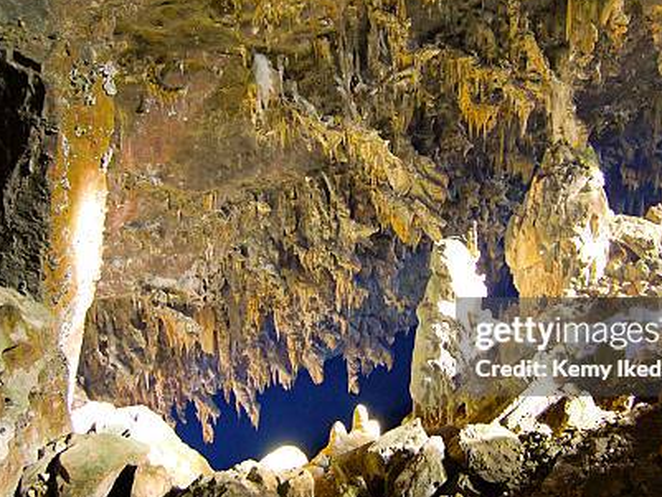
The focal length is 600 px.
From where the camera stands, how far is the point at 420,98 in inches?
309

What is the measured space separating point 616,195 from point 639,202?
1.62ft

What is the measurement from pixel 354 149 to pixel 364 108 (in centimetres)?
60

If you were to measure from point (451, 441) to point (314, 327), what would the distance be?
684cm

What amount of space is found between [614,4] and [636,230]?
428 centimetres

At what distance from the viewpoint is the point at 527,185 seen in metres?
11.3

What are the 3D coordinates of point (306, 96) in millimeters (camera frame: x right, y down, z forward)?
(-285, -1802, 7100)

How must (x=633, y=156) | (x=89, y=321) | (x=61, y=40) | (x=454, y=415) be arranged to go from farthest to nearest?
1. (x=633, y=156)
2. (x=89, y=321)
3. (x=454, y=415)
4. (x=61, y=40)

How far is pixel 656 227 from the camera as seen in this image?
9.68 m

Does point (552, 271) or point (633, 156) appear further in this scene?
point (633, 156)

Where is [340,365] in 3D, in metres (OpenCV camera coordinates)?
(0.24, 2.60, 13.42)

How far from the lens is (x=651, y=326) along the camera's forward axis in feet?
20.8

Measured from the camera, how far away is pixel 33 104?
4.09m

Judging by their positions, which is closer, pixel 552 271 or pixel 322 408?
pixel 552 271

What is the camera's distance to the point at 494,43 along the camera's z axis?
7007mm

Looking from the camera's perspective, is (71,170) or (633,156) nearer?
(71,170)

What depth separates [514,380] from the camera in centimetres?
642

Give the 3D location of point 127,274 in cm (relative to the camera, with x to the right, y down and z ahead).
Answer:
(-255, 33, 777)

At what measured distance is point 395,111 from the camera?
304 inches

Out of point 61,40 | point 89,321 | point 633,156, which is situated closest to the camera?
point 61,40

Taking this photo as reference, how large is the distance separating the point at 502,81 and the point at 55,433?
6.18m

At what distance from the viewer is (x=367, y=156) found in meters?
7.78

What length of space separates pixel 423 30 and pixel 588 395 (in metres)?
4.44
